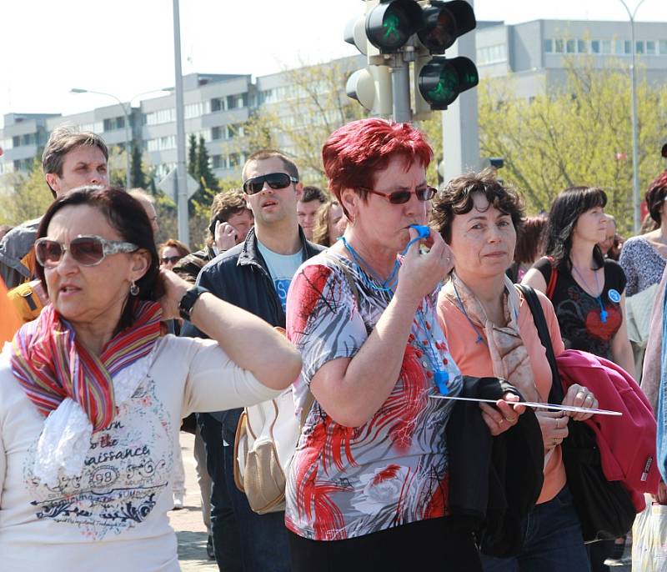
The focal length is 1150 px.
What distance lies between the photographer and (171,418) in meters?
2.97

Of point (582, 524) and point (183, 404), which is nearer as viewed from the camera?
point (183, 404)

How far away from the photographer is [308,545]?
3.43 meters

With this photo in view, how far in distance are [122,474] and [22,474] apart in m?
0.24

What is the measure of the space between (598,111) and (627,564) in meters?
36.4

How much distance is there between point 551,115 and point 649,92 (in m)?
4.28

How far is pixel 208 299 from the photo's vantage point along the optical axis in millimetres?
3117

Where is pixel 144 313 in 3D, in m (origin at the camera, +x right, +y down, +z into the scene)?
(-0.51, 0.07, 3.07)

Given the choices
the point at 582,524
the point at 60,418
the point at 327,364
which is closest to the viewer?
the point at 60,418

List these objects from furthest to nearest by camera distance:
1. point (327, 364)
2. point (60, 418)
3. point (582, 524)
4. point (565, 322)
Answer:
point (565, 322), point (582, 524), point (327, 364), point (60, 418)

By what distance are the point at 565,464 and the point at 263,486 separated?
1.15 metres

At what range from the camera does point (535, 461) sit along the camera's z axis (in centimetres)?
368

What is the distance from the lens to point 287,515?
354 cm

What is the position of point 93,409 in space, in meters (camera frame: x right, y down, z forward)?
(-0.59, 0.30, 2.81)

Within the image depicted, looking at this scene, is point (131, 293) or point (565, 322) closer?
point (131, 293)

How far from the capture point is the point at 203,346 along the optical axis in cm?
312

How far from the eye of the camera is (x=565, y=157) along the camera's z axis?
4047 centimetres

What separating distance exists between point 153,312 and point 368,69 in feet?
19.0

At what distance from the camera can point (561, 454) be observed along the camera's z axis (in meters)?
4.34

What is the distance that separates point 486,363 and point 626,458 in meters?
0.62

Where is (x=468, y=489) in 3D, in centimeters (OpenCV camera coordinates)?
(40, 60, 338)

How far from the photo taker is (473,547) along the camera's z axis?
139 inches

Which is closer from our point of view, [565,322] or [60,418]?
[60,418]
